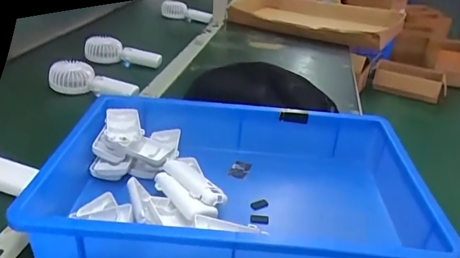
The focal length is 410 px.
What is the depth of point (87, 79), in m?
0.839
